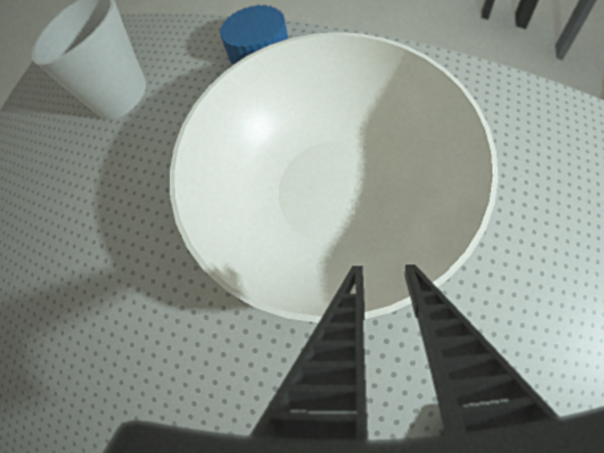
[request] How far are the cup at (93, 61) and the bowl at (332, 173) from each other? Tell me briefly.
[reply] Estimated: 19.6 cm.
[request] How far are the cap at (252, 31) and the surface at (602, 154) from each other? Tell me briefly.
[reply] Estimated: 30.3 cm.
[request] How far are the surface at (489, 19) and the surface at (218, 367) from each other? Tell me briefly.
[reply] Estimated: 192.2 cm.
[request] How far are the surface at (150, 49) and the surface at (587, 407) from each other? Tell me briefly.
[reply] Estimated: 47.0 cm.
[request] How far are the surface at (462, 302) and the surface at (454, 118) from each other? Tell me briefly.
[reply] Estimated: 11.3 cm.
[request] Which lies at a shorter distance from the camera: the cup at (93, 61) or the cap at (252, 31)? Tell me briefly.
[reply] The cup.
